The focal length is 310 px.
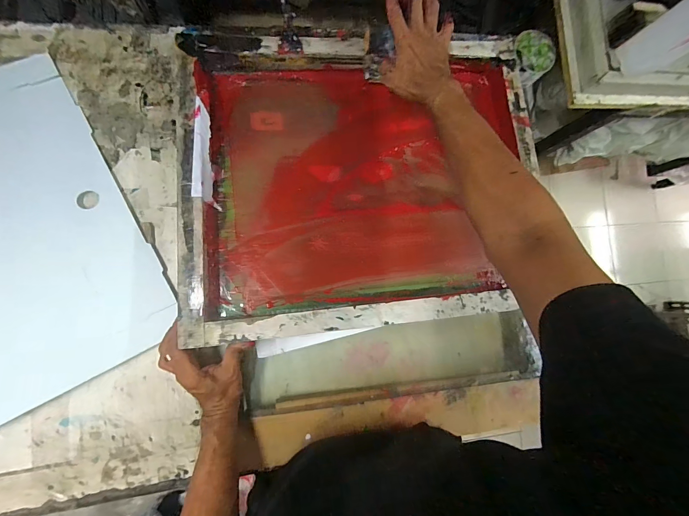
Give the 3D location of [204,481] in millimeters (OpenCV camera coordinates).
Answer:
(-166, 266, 373)

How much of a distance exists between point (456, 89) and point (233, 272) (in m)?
0.393

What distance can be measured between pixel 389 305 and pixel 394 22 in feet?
1.281

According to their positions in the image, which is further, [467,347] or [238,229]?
[467,347]

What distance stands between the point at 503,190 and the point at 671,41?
0.576 metres

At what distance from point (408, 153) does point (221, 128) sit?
0.300 m

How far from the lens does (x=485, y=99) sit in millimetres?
550

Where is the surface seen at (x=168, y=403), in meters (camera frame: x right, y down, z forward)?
(-0.258, 0.214, 0.462)

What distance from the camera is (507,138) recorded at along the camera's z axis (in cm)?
52.6

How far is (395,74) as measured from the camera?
1.448 feet

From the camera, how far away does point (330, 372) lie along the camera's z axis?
1.776ft

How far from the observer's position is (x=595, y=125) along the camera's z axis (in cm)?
81.5

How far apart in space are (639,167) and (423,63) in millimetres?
1658

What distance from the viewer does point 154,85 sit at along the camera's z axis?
49.1 cm

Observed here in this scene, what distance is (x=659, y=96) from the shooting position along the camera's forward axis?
27.75 inches

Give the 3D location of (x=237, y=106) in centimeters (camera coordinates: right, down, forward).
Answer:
(-16.6, -23.4, 48.6)

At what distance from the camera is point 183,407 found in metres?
0.466

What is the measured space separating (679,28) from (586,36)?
140mm

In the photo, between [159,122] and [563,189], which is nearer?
[159,122]

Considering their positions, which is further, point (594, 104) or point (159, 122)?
point (594, 104)

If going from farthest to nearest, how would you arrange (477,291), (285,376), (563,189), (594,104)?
(563,189)
(594,104)
(285,376)
(477,291)

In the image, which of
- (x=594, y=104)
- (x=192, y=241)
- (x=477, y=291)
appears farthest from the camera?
(x=594, y=104)

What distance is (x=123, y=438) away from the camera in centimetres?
45.4
